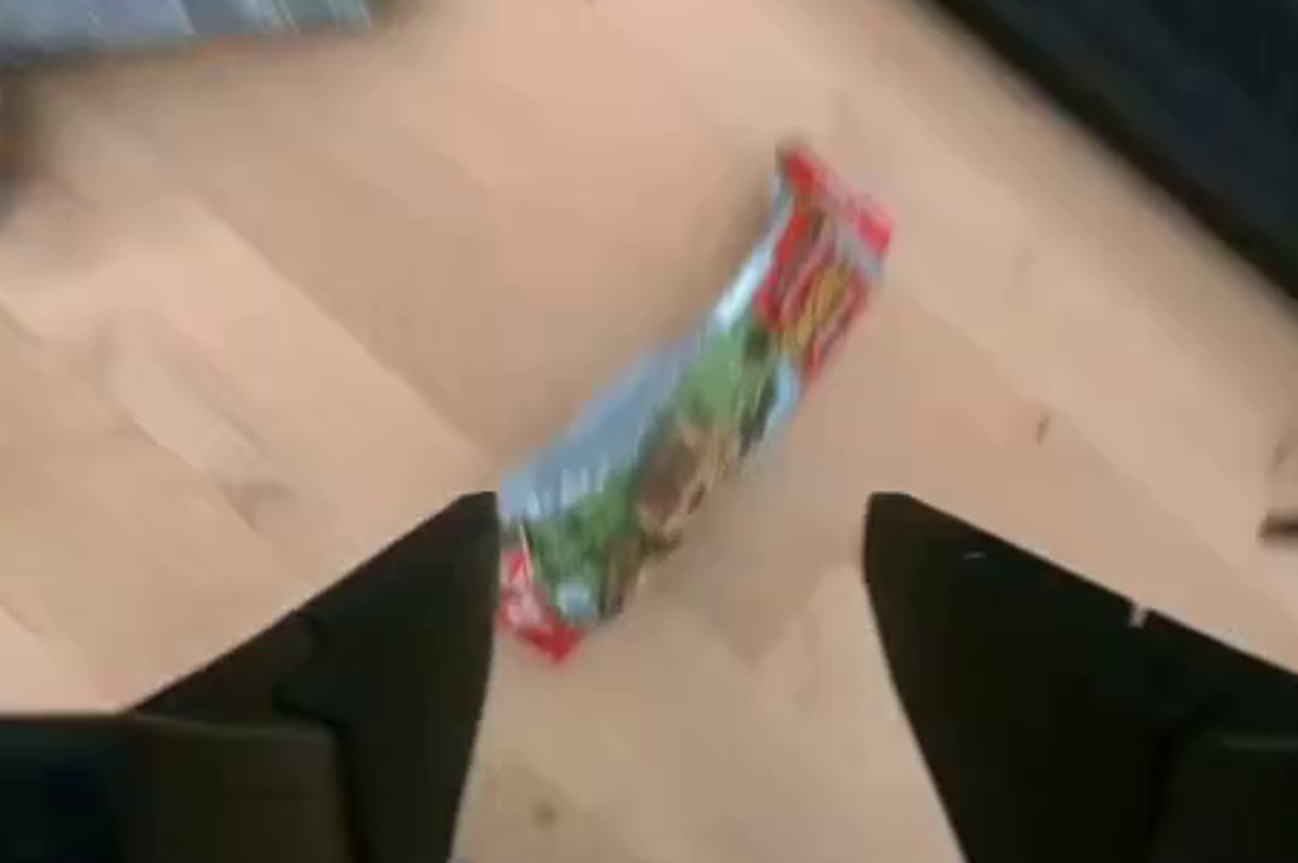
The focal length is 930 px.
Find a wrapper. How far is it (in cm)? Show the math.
Pixel: (601, 498)
Edge pixels: (635, 369), (743, 460)
Apparent size = sqrt((743 - 635)^2 + (460 - 369)^2) = 141 px
True size ≈ 3.1 cm
Depth = focal length * true size / apparent size = 930 * 3.1 / 141 = 20.4 cm
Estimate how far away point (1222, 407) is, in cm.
23.0
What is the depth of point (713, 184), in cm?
23.1
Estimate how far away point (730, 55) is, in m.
0.236
